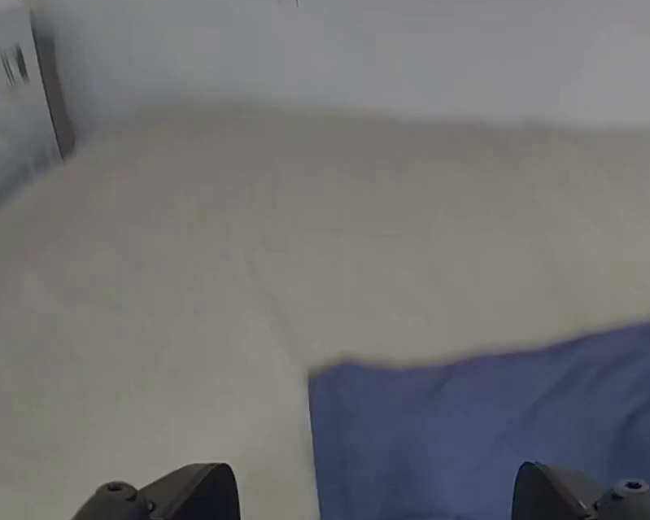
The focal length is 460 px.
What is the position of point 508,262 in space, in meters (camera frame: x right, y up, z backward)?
(0.199, -0.003, -0.475)

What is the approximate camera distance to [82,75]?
3.436 ft

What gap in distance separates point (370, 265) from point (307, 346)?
130 millimetres

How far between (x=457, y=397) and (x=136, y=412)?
0.830ft

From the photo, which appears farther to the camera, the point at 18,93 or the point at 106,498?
the point at 18,93

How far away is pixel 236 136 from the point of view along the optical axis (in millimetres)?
837

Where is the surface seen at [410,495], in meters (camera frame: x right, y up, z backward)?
(0.053, -0.154, -0.272)

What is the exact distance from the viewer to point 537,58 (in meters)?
0.924

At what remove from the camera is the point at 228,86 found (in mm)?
1042

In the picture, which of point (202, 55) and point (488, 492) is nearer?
point (488, 492)

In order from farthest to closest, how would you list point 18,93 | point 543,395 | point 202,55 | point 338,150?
1. point 202,55
2. point 18,93
3. point 338,150
4. point 543,395

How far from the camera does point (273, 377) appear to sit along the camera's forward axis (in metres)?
0.365

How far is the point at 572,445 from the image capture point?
0.281m

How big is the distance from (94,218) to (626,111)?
1.174 metres

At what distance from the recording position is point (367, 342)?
39.2cm

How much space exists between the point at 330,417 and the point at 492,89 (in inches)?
36.05

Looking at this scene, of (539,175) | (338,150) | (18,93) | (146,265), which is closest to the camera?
(146,265)

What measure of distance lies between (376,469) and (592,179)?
1.958ft

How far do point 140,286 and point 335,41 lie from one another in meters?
0.747

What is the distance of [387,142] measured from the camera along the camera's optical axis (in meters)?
0.787

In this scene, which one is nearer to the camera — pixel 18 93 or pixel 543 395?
pixel 543 395

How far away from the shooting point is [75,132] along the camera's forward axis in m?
1.133

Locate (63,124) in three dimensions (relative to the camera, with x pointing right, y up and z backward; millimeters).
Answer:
(-728, 370, -1121)
